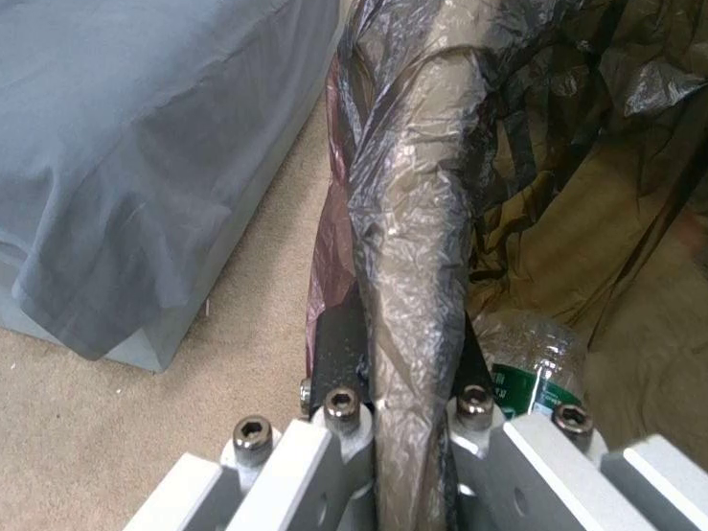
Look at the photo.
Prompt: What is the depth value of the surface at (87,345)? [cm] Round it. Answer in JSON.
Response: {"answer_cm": 45}

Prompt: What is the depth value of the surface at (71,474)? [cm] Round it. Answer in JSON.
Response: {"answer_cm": 51}

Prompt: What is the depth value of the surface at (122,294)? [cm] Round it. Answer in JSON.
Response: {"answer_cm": 45}

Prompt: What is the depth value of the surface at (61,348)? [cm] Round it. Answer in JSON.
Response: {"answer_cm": 61}

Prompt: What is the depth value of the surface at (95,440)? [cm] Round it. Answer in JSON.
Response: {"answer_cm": 53}

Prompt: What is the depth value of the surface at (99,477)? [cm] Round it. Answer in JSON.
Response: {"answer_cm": 51}

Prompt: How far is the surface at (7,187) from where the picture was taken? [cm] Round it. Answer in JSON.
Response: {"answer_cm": 40}

